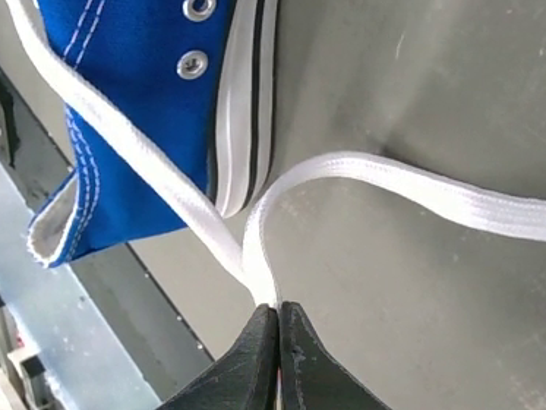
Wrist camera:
I need to know which is nearer the camera, point [451, 72] or point [192, 245]. Answer: It looks like point [451, 72] is nearer.
Need the closer of point [330, 204] and point [189, 340] to the camera. Answer: Point [330, 204] is the nearer one.
So how far is point [192, 245] from point [44, 404]? Answer: That's roughly 26.9 in.
Could you tell me how far apart point [189, 340] and point [330, 204] really are? Answer: Close to 7.2 in.
Which has more distance from the camera: point [44, 404] or point [414, 372]? Answer: Point [44, 404] is more distant.
Compute the depth of point [520, 180] in camera coordinates. Answer: 5.3 in or so.
